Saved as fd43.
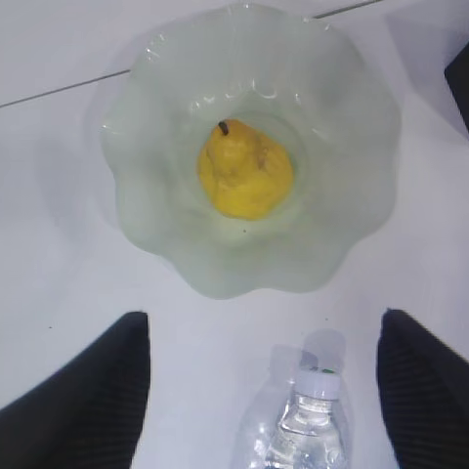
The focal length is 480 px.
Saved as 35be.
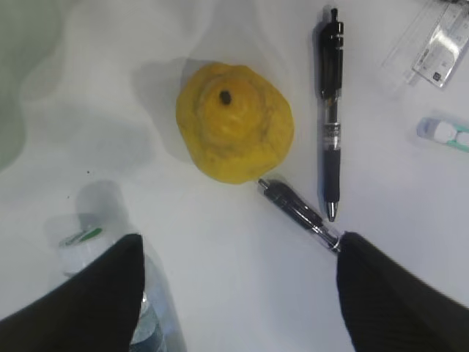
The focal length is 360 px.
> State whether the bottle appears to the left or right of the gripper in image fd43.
right
